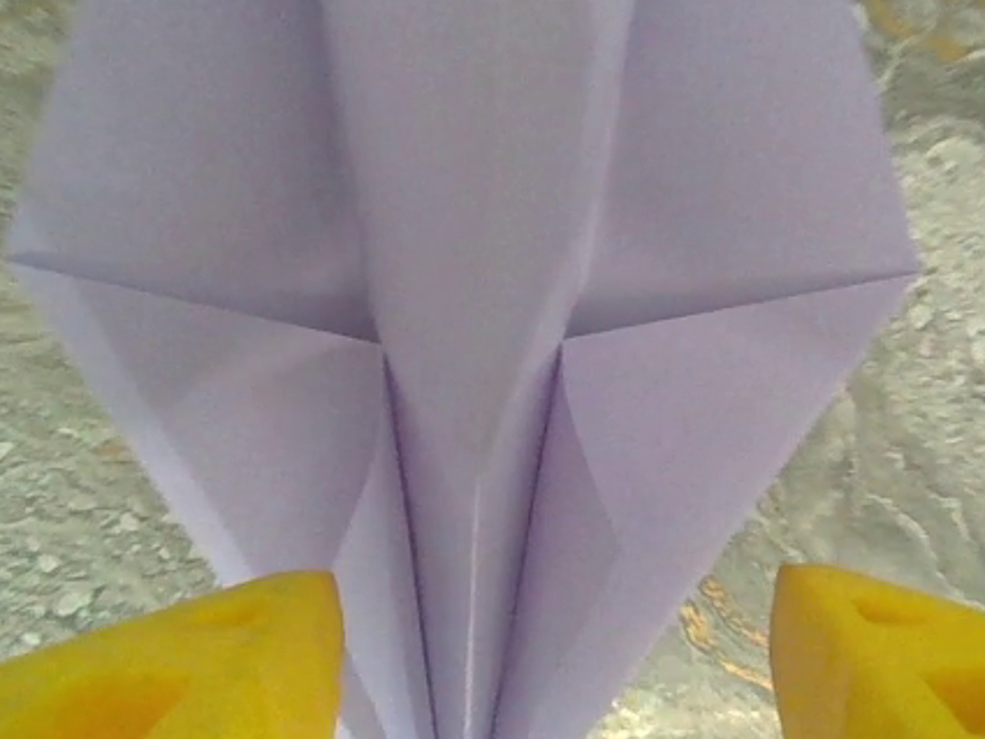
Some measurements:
<question>From this vantage point, how far off is the paper plane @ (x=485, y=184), in centimetres? Reply in plain English.</question>
<answer>I'd say 11.0 centimetres.</answer>
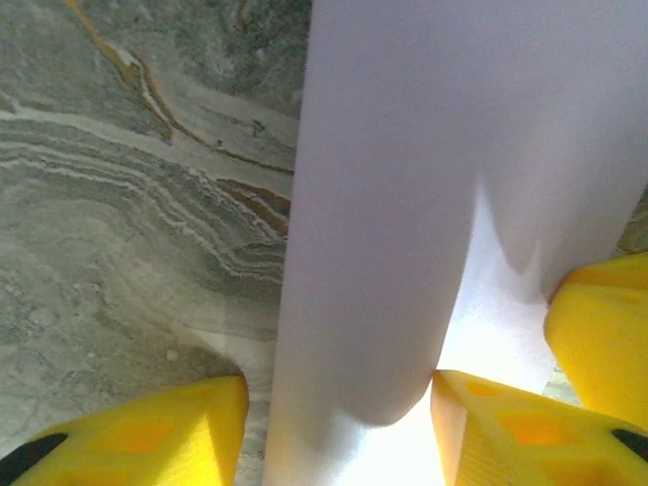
<question>From this vantage point, how far off is the paper @ (x=405, y=203), in centimetres? Reply in plain English.</question>
<answer>I'd say 7.6 centimetres.</answer>
